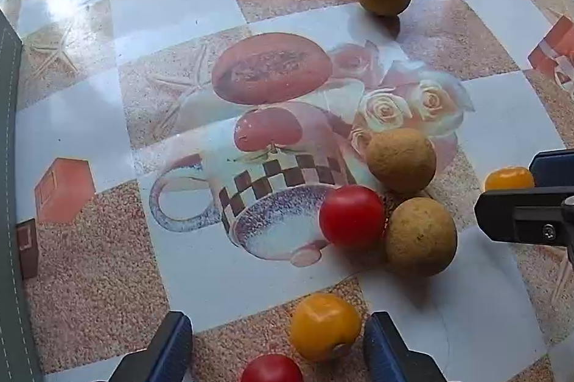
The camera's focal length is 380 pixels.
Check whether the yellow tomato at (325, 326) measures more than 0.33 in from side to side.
yes
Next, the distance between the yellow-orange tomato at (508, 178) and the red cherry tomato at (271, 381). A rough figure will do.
4 in
